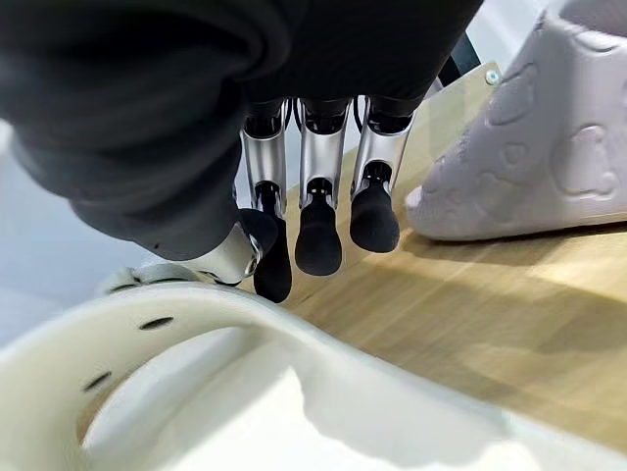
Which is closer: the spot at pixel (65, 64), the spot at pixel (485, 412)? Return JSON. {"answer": "spot at pixel (65, 64)"}
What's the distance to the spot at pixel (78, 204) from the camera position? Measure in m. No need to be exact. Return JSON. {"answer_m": 0.06}
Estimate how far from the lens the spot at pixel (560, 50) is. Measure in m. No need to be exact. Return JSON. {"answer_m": 0.10}
